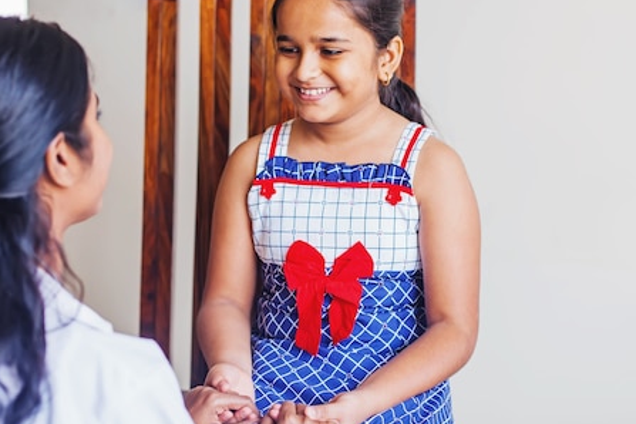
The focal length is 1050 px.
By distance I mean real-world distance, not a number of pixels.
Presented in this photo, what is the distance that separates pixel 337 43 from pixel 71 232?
87 centimetres

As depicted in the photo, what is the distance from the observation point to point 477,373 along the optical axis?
189 cm

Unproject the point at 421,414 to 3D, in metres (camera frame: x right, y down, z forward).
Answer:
(0.13, 0.26, 1.36)

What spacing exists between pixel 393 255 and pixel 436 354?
0.49ft

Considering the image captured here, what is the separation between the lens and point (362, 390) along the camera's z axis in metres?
1.27

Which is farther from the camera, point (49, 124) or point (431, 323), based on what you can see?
point (431, 323)

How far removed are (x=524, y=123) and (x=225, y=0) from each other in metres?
0.55

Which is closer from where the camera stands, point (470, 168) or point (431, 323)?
point (431, 323)

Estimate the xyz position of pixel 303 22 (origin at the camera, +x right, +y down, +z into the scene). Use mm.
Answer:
(-19, -251, 1380)

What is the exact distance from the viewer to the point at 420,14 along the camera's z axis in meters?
1.81

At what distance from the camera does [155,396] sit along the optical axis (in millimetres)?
896

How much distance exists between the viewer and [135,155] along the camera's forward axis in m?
1.95

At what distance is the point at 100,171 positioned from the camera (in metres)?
1.01

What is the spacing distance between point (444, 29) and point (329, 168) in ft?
1.58

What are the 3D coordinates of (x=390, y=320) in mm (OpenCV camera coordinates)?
(97, 146, 1410)

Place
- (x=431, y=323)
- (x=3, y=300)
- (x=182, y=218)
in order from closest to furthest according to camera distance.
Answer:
(x=3, y=300) → (x=431, y=323) → (x=182, y=218)

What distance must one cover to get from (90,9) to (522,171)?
0.84 metres

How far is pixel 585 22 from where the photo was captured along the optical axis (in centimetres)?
175

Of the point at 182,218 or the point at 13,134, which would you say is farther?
the point at 182,218

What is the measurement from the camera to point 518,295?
1.85m

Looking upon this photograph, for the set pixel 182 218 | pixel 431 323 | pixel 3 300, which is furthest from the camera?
pixel 182 218

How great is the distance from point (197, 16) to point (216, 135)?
0.35 meters

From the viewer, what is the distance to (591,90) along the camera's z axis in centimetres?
176
